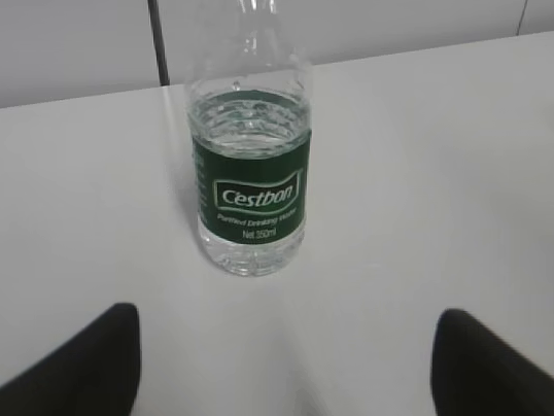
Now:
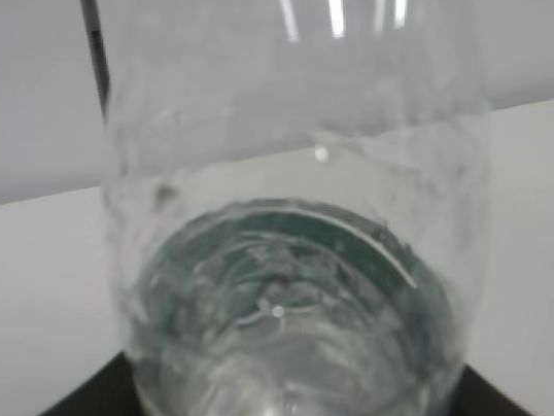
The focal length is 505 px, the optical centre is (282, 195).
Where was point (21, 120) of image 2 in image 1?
[102, 41]
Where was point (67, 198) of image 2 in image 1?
[130, 94]
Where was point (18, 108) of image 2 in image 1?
[100, 32]
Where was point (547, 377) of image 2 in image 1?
[396, 190]
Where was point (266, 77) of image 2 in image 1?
[264, 17]
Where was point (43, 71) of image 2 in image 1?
[118, 8]
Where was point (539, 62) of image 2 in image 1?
[472, 11]
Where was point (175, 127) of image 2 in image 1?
[200, 50]
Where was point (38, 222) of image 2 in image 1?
[114, 108]
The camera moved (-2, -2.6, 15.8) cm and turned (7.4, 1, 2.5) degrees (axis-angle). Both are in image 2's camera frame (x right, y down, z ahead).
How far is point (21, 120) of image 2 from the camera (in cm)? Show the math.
Match in image 1: (102, 41)
Lens distortion: small
Without the rotation = (102, 41) rotated by (-7.4, -1, -2.5) degrees = (92, 117)
Disparity in x = 92 - 21 = 71 px
Pixels from centre = 92 - 282 = -190 px
Depth = (focal length · move right - pixels from centre · move ahead) / disparity = (505 · (-2) - (-190) · 15.8) / 71 = (-1010 - (-3002)) / 71 = 1992 / 71 = 28.1 cm
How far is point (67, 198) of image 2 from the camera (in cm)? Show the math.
Match in image 1: (130, 94)
Lens distortion: small
Without the rotation = (130, 94) rotated by (-7.4, -1, -2.5) degrees = (120, 167)
Disparity in x = 120 - 67 = 53 px
Pixels from centre = 120 - 282 = -162 px
Depth = (focal length · move right - pixels from centre · move ahead) / disparity = (505 · (-2) - (-162) · 15.8) / 53 = (-1010 - (-2559.6)) / 53 = 1549.6 / 53 = 29.2 cm
